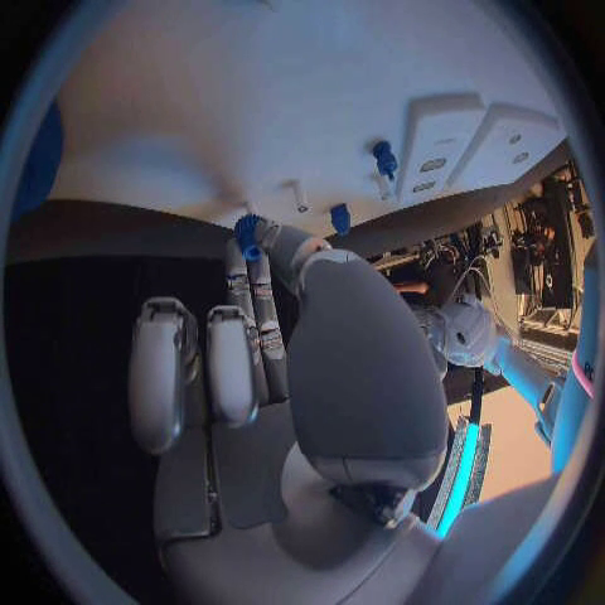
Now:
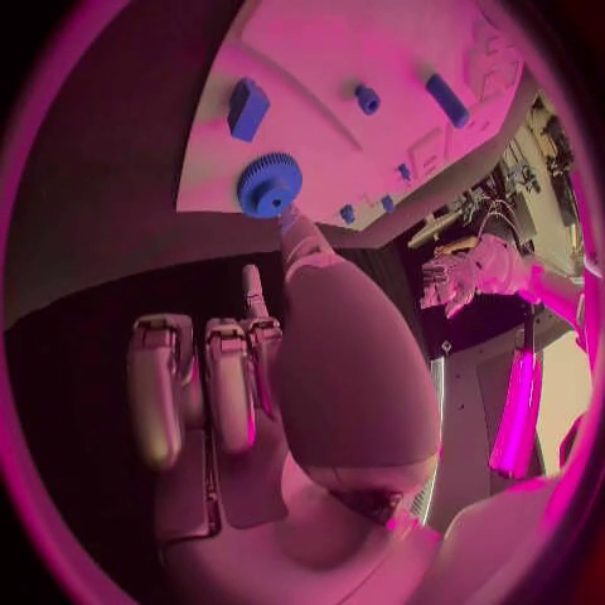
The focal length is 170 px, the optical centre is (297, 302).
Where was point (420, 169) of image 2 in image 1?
[411, 172]
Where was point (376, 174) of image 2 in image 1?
[319, 137]
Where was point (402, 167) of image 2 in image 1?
[384, 148]
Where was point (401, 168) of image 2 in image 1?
[381, 150]
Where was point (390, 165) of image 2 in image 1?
[356, 128]
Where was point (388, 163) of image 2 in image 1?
[354, 118]
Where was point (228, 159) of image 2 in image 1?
out of view
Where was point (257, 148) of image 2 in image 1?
out of view
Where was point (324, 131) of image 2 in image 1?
out of view
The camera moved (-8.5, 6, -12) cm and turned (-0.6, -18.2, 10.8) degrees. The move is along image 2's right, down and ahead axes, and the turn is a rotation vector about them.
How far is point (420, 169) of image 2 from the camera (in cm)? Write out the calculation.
In image 1: (411, 172)
Lens distortion: too large to triangulate
Estimated depth ≈ 19.5 cm
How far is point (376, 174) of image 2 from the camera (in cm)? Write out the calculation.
In image 1: (319, 137)
Lens distortion: too large to triangulate
Estimated depth ≈ 19.4 cm
